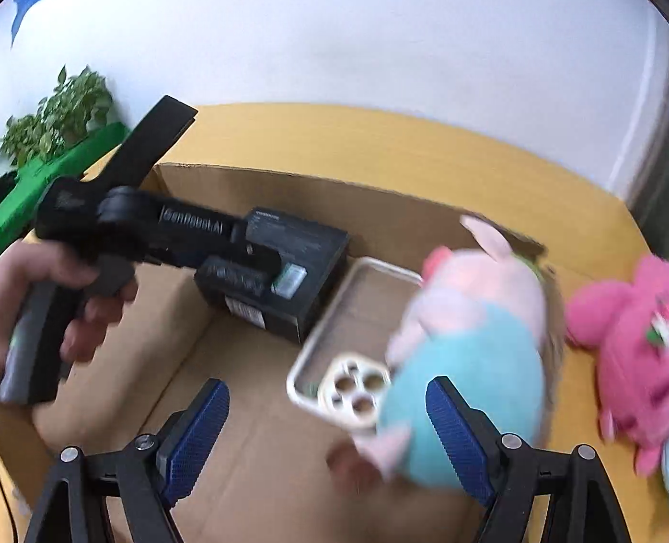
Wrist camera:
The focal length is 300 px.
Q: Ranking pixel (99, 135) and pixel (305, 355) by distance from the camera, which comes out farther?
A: pixel (99, 135)
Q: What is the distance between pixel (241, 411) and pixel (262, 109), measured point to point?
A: approx. 61.9 centimeters
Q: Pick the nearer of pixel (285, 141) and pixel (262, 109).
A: pixel (285, 141)
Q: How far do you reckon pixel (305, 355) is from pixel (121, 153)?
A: approx. 17.8 centimeters
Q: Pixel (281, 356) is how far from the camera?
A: approx. 19.9 centimeters
